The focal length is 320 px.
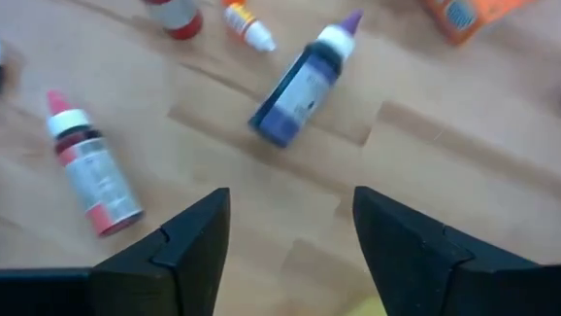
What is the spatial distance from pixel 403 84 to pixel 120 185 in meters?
0.23

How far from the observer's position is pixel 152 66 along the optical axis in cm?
25.5

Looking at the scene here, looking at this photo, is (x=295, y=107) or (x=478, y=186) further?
(x=478, y=186)

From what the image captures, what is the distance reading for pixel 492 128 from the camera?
0.838 feet

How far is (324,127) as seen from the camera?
255 mm

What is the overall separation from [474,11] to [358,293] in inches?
8.73

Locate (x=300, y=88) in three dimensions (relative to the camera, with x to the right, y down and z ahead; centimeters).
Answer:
(1.4, -4.9, 22.2)

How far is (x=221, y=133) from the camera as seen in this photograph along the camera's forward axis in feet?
0.83

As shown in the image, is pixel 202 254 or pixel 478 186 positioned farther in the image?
pixel 478 186

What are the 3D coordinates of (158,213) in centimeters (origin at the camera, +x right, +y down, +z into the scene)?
(-9.8, 4.4, 25.1)

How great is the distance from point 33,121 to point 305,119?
0.740ft

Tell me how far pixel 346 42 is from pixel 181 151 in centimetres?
15.3

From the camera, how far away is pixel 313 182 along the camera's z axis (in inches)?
9.96

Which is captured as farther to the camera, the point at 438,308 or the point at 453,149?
the point at 453,149

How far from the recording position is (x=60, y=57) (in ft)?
0.84

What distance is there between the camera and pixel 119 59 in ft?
0.84

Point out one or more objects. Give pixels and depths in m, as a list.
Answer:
- red-banded bottle (91,172): 0.219 m
- small orange-tipped bottle (247,20): 0.240 m
- purple bottle (300,88): 0.222 m

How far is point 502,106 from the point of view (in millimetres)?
256
